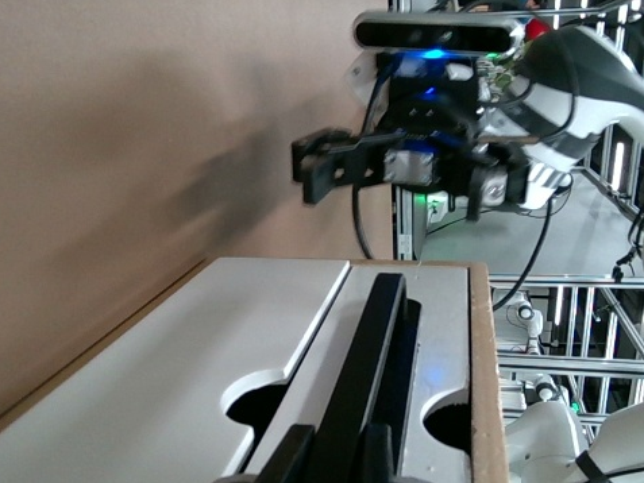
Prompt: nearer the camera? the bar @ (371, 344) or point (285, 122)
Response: bar @ (371, 344)

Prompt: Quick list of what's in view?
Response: White panels with curved cutouts and wood edges, black gripper parts, a white and grey robot arm with a camera and cables, a tan wall, metal framing and more white robot parts in the background.

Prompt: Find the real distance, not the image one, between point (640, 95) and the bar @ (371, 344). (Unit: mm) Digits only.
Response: 369

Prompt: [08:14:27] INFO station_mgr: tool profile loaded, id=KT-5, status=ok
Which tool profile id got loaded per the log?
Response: The log shows tool profile id KT-5.

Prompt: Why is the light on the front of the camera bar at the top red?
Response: It's blue, not red.

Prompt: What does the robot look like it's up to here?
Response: It seems to be working at a white-fronted wooden unit with cutouts, possibly to open or close a panel, with a second arm's gripper held nearby.

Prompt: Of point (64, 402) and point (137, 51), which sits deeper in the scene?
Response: point (137, 51)

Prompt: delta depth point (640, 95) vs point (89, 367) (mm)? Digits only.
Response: 164

